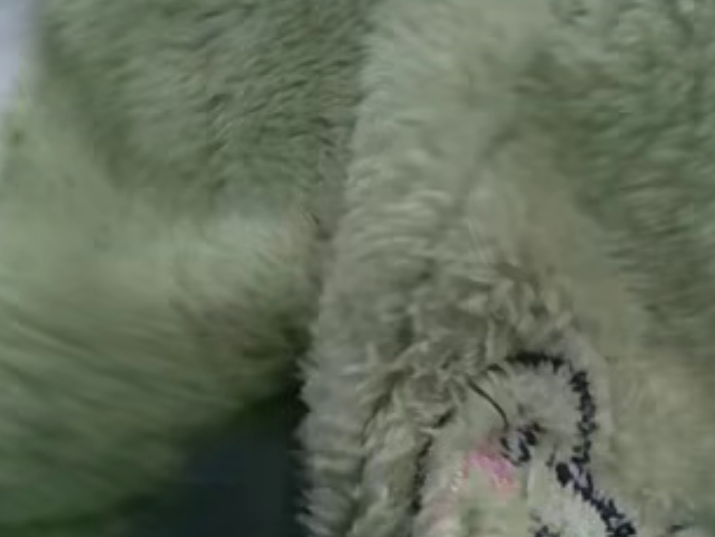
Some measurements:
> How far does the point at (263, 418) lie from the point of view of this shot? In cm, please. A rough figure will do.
8 centimeters
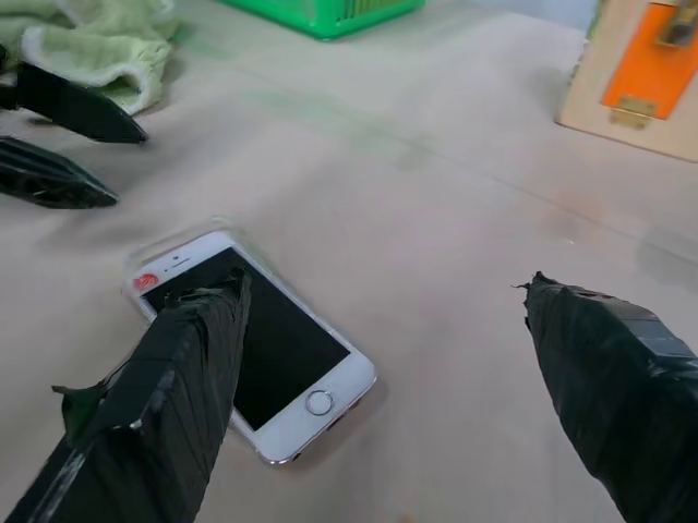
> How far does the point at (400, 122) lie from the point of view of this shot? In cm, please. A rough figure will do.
34 centimeters
